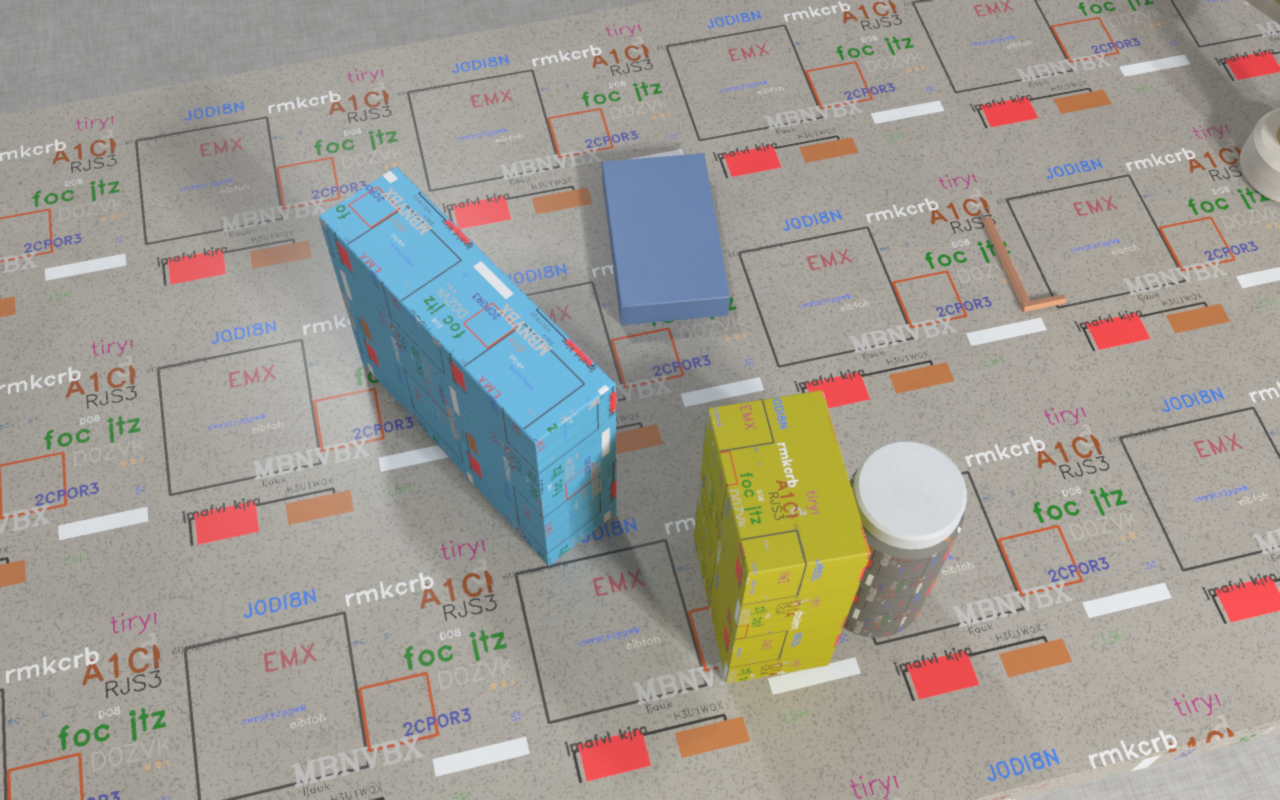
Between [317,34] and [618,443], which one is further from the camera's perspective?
[317,34]

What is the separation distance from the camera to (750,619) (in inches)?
30.29

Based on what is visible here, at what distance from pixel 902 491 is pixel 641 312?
10.91 inches

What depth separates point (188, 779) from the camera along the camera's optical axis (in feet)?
2.71

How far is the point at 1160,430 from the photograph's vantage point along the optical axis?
951 mm

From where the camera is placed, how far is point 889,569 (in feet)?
2.56

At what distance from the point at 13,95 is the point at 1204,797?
1756 millimetres

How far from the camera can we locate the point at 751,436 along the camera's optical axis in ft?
2.47

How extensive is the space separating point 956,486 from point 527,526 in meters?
0.27

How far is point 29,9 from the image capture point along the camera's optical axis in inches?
80.67

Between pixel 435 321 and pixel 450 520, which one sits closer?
pixel 435 321

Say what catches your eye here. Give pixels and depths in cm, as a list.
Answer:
- hex key (1014,275): 100.5 cm

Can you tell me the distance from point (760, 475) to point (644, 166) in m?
0.36

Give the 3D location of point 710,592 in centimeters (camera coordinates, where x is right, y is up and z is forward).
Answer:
(4.3, -11.7, 86.5)

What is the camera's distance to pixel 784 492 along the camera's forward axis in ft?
2.41

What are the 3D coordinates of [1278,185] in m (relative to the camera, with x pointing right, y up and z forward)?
(0.465, 0.156, 1.033)

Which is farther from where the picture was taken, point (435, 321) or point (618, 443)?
point (618, 443)

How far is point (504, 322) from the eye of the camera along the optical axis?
79.1 cm
